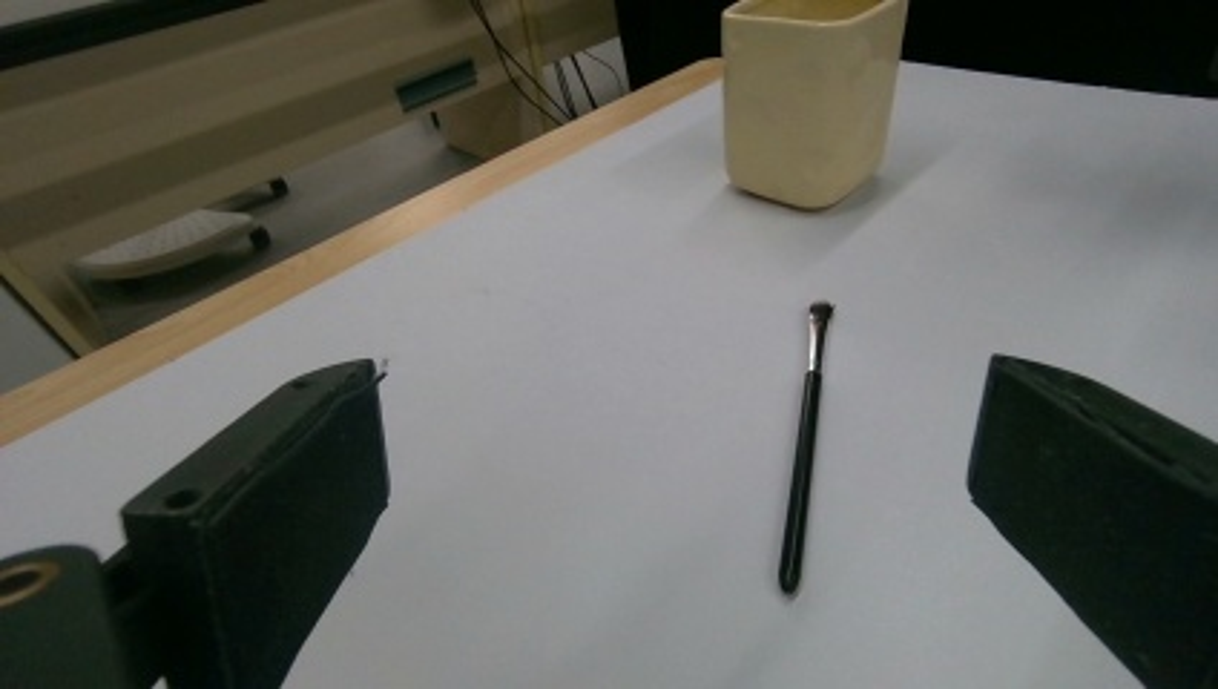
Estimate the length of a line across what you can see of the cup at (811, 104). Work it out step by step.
Real size ≈ 9.7 cm
Edge pixels: (725, 104), (891, 104)
Size in pixels = 891 - 725 = 166 px
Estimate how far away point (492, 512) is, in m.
0.247
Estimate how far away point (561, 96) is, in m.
1.741
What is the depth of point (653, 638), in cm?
20.1
